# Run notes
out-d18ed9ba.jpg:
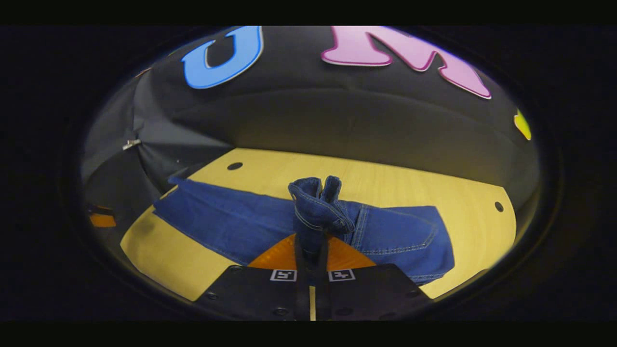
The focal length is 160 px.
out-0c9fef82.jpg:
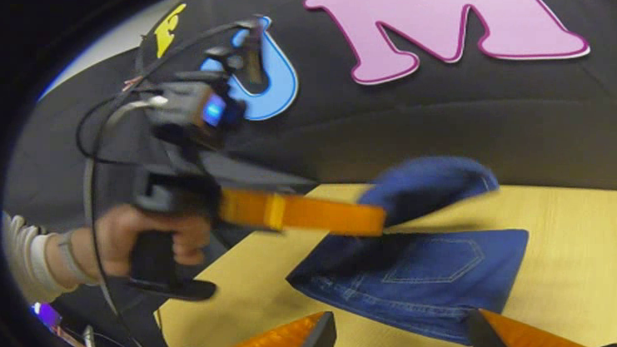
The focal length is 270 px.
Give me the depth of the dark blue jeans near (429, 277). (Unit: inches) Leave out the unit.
11.6

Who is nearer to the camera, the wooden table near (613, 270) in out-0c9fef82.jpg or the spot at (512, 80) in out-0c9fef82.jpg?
wooden table near (613, 270) in out-0c9fef82.jpg

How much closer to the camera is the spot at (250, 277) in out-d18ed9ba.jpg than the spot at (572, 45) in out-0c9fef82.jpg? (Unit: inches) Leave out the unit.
4.1

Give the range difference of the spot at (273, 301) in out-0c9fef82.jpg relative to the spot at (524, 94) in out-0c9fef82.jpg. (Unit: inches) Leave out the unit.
6.3

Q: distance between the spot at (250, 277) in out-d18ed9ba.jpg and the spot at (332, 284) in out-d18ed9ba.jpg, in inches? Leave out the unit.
1.8

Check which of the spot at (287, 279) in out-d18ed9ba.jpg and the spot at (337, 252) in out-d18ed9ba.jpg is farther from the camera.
spot at (337, 252) in out-d18ed9ba.jpg

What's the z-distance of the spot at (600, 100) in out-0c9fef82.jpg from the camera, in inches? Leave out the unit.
7.1

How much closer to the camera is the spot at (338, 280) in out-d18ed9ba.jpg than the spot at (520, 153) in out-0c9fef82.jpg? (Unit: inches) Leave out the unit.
10.0

